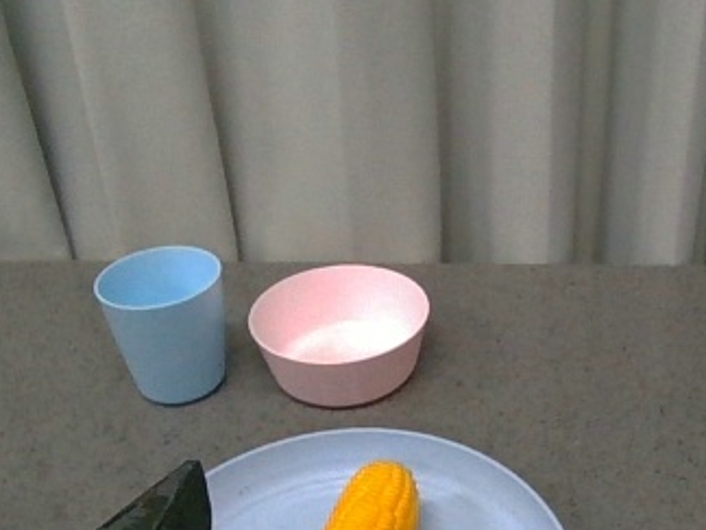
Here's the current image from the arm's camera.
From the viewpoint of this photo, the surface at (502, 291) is 67.5 centimetres away.
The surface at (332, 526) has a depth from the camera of 40.9 centimetres.
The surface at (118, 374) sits 61.8 centimetres from the camera.
